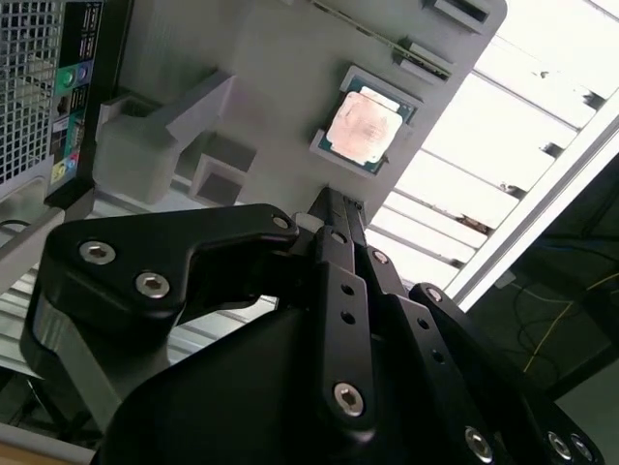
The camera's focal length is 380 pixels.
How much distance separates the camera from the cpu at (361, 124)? That's 26.3 cm.
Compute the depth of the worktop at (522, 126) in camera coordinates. The worktop at (522, 126) sits about 27.9 cm away.
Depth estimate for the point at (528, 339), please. Somewhere near 148.7 cm.
